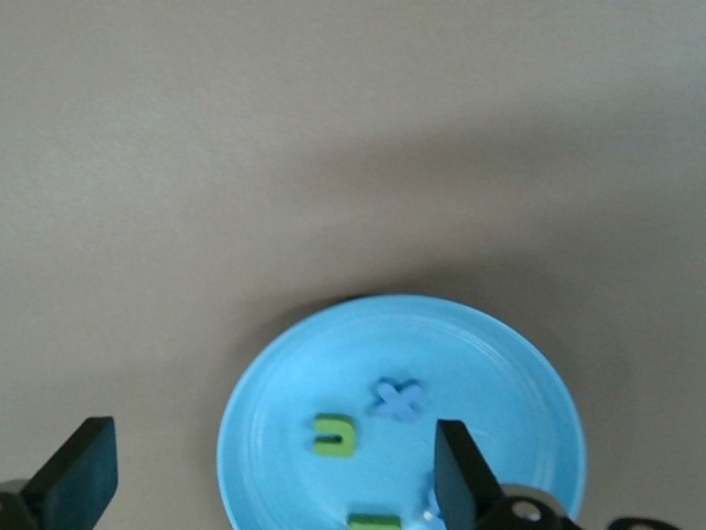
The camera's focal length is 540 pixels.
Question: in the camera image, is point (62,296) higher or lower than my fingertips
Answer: Higher

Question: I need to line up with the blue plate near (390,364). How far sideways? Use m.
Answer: Right: 0.056 metres

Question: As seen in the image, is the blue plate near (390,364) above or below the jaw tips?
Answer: Above

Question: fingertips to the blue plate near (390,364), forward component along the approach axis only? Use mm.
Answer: Approx. 143 millimetres

